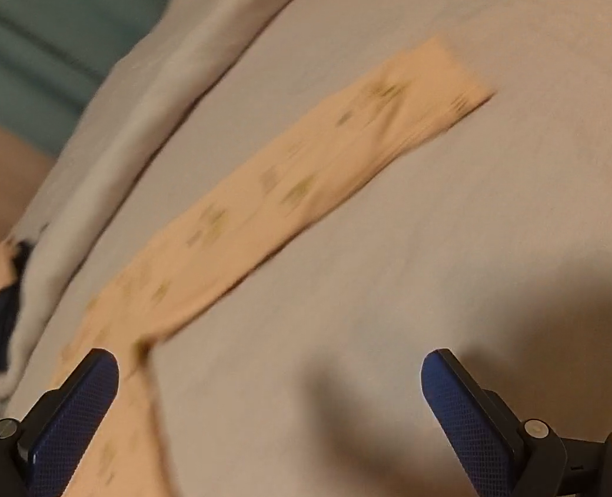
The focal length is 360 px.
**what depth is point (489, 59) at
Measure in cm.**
Depth: 13.2cm.

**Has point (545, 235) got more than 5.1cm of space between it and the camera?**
yep

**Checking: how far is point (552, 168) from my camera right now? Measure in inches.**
Depth: 3.9in.

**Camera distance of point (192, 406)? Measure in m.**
Point (192, 406) sits about 0.166m away.

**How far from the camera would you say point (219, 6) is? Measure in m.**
Roughly 0.350m from the viewpoint.

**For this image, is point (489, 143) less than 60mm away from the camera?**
nope

